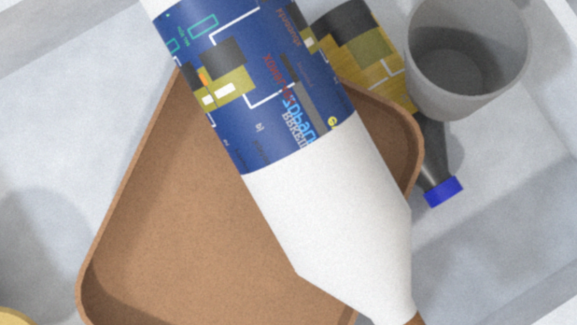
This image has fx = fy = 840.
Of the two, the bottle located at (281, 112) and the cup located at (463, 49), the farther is the cup.
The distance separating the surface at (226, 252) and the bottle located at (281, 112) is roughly 146 mm.
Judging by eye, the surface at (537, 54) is 661 mm from the camera.
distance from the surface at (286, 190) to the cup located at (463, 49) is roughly 213 mm
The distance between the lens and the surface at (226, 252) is 615 mm.
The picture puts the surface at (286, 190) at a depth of 525 mm.
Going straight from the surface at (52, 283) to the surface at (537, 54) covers 425 mm.
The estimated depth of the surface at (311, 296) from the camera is 625 mm.
